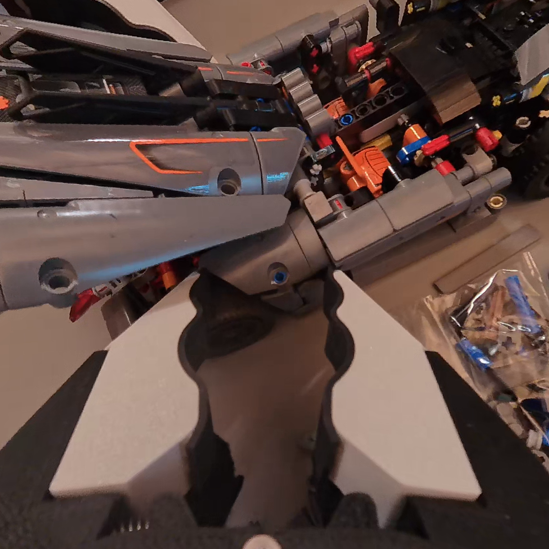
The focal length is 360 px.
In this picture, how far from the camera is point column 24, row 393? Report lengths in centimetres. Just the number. 20.8
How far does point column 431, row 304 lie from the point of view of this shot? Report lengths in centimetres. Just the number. 16.4
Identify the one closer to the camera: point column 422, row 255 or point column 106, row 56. point column 106, row 56
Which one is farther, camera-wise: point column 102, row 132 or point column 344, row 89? point column 344, row 89
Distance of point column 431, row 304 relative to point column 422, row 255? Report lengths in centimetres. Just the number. 2.5
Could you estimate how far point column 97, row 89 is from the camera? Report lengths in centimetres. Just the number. 12.2
